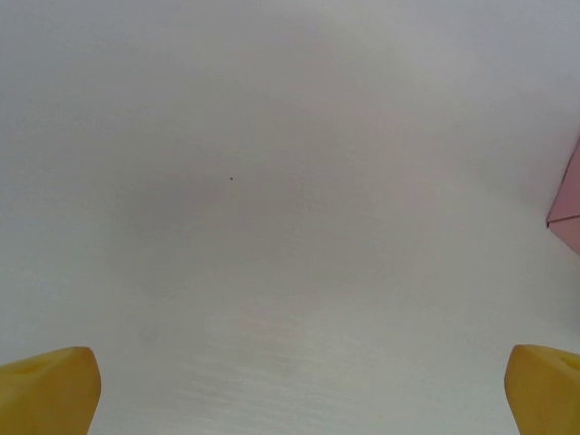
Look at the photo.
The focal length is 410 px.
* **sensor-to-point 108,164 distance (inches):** 7.6
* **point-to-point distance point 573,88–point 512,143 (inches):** 3.3
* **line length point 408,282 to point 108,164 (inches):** 6.7
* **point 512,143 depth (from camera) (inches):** 10.6
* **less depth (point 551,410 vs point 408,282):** point 551,410
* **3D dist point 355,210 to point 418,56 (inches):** 4.6
